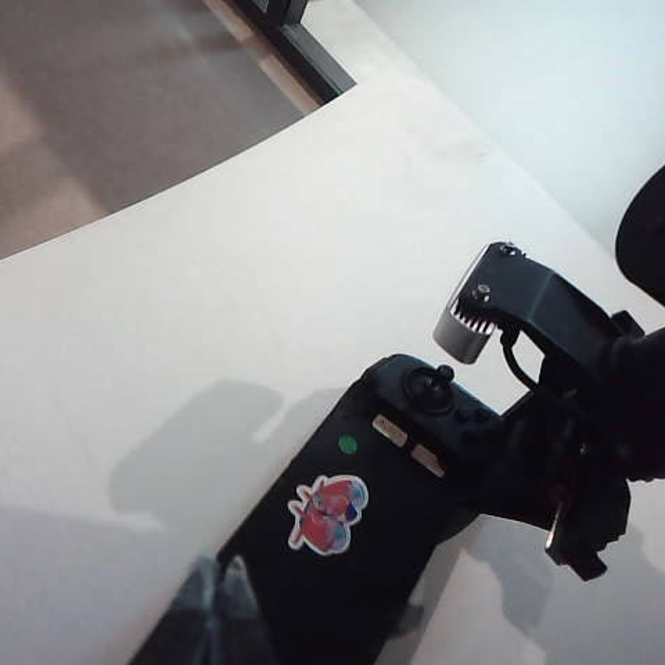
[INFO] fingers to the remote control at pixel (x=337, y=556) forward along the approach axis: 14.9 cm
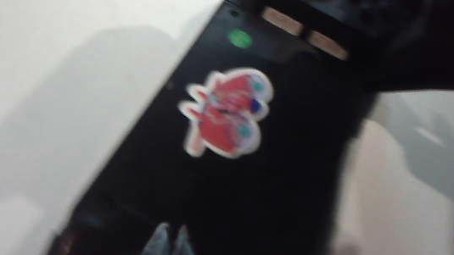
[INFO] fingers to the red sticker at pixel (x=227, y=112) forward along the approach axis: 6.5 cm
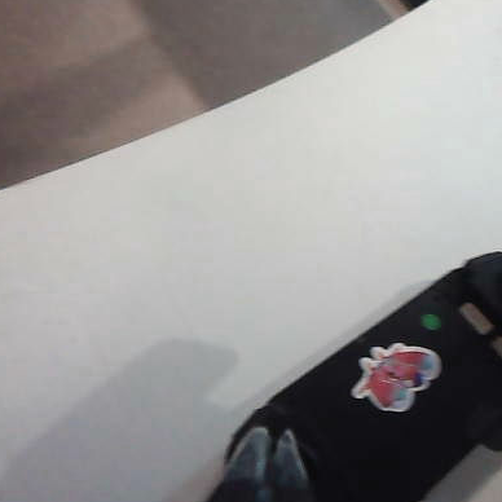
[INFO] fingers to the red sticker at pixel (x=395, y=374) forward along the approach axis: 16.8 cm
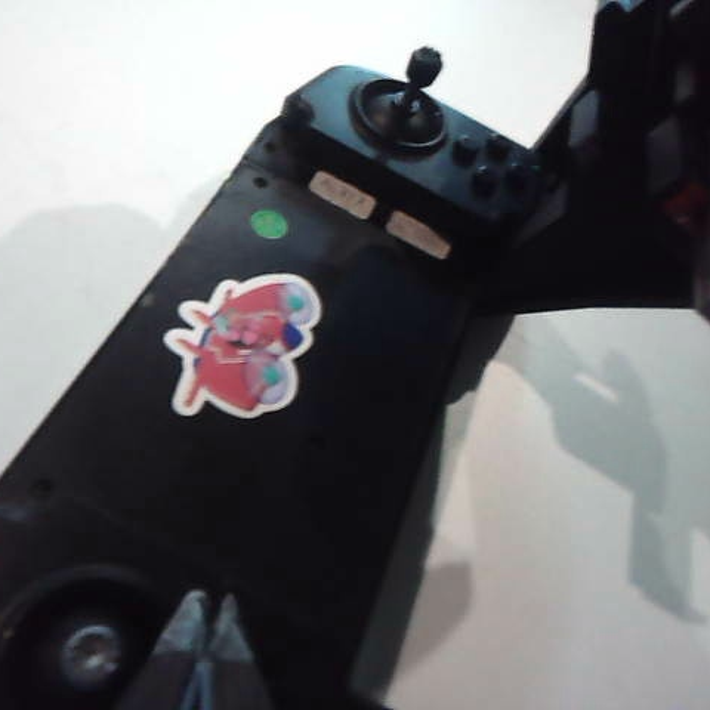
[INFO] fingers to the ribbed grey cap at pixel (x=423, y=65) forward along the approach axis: 13.7 cm
